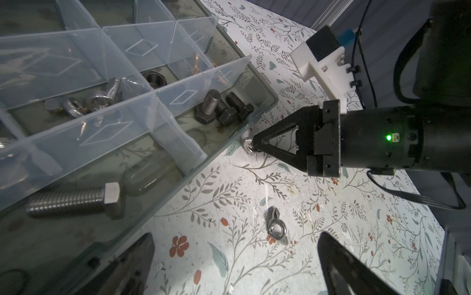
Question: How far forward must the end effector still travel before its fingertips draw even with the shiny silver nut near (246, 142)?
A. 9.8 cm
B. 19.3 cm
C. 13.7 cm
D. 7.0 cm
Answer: C

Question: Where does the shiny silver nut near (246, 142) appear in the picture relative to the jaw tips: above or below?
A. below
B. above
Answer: B

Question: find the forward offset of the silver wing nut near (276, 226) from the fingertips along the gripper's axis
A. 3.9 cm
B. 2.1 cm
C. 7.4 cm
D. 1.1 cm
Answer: C

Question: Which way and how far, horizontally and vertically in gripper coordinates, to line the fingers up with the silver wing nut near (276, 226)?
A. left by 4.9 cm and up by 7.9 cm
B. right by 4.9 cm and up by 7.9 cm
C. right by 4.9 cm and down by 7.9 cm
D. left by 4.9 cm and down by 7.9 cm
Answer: C

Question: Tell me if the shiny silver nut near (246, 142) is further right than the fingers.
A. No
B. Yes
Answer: B

